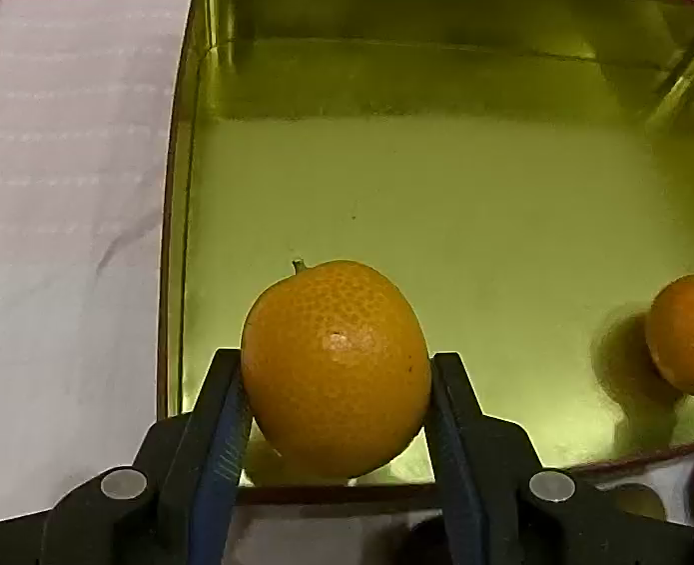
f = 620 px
What depth would a depth sensor at the camera report for point (342,323) (inches)? Just the number.
4.1
What's the as-the-crow-flies distance from point (612,416) to point (342,323) (inches)? Just the number.
5.2
From the viewpoint of this shot, is point (385,171) under 6 inches away? Return a boolean.
False
Please tell me the depth of point (596,322) as seen from the camera. Give it in inches. Just the number.
8.1
How far away does point (612,416) sit from the point where this was shot (inches)? Just the number.
7.6
Please tell me the depth of point (583,139) as seen from the camera. Give it in inches. Just the number.
9.3
Can you measure point (583,139) to point (153,329) (inches)? Just the number.
7.2
